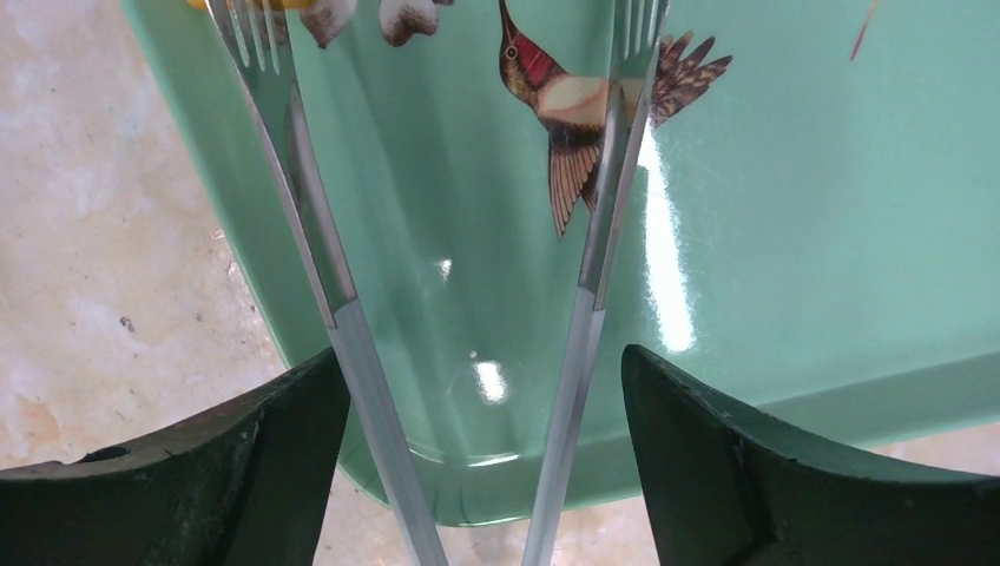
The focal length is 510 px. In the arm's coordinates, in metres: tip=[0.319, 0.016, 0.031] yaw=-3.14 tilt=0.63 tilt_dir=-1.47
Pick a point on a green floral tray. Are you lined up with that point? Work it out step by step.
Green floral tray: pixel (767, 235)
Spot straight below the gripper: (490, 342)
Gap right in the image ≈ 0.080 m
Gap up in the image ≈ 0.036 m
Image right, in the arm's axes = (cos(yaw), sin(yaw)) = (cos(-3.14), sin(-3.14)) = (-1.000, -0.002)
Image up, in the arm's axes = (-sin(yaw), cos(yaw)) = (0.002, -1.000)
Move = gap right × image right + gap up × image up = 0.080 × (-1.000, -0.002) + 0.036 × (0.002, -1.000) = (-0.080, -0.036) m
Target = tip + move = (0.319, 0.016) + (-0.080, -0.036) = (0.239, -0.020) m
Length of the move = √((-0.080)² + (-0.036)²) = 0.088 m
Lined up (within 0.02 m)? 0.088 ≥ 0.02, so no
